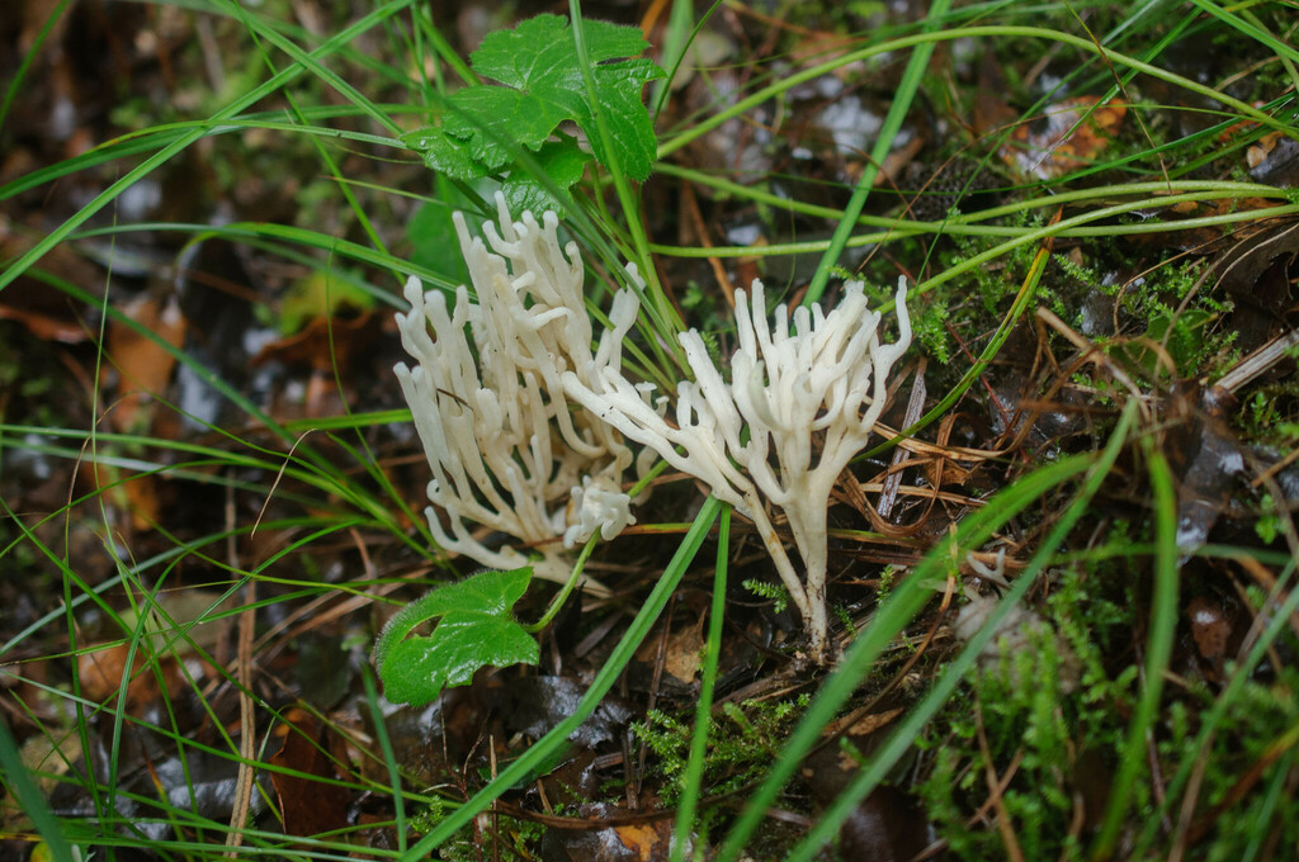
max dimension of the white coral fungus at pixel (515, 397): 0.064 m.
length of the wet glossy leaf at pixel (546, 100): 0.045 m.
required jaw opening for the white coral fungus at pixel (515, 397): 0.036 m.
lens-to-white coral fungus at pixel (515, 397) distance: 0.164 m.
